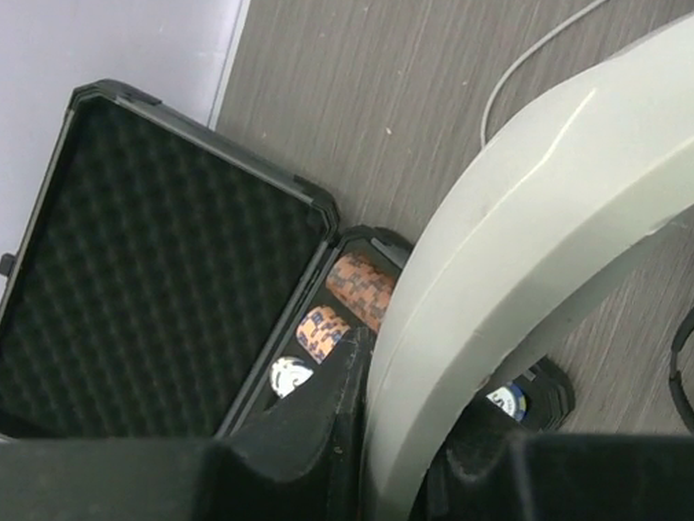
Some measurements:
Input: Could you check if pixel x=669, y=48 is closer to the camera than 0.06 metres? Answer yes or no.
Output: no
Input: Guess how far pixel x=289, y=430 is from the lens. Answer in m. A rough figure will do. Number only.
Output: 0.08
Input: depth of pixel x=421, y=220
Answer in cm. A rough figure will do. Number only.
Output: 48
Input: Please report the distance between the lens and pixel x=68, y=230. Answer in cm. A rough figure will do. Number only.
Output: 49
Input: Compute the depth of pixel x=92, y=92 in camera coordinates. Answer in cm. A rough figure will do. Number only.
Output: 44
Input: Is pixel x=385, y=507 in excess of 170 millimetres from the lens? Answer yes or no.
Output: no
